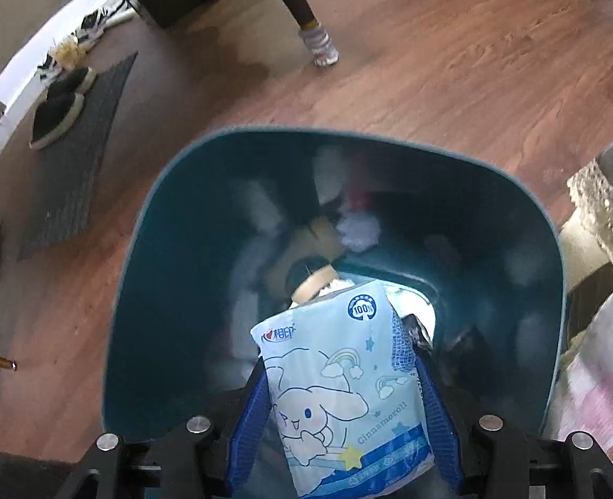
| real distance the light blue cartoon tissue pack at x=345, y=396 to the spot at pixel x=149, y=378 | 15.2 cm |
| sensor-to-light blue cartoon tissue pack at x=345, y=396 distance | 9.6 cm |
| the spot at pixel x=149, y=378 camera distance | 18.5 cm |
